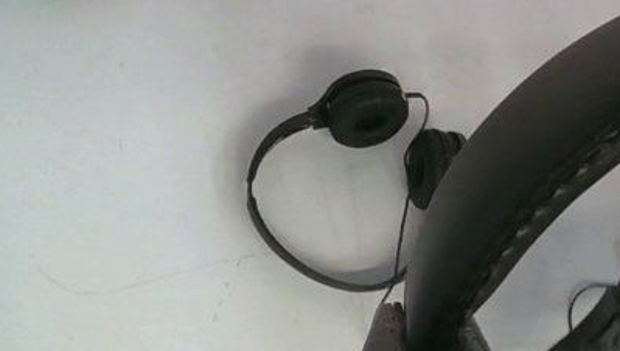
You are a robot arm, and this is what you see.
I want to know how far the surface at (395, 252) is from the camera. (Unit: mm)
It's 568 millimeters away.
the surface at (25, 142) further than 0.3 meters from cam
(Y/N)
Y.
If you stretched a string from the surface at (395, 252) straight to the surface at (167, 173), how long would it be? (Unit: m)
Around 0.194 meters.
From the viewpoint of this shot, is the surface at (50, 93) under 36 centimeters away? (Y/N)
N.
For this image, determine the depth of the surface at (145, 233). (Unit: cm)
Maybe 53.4 centimeters.
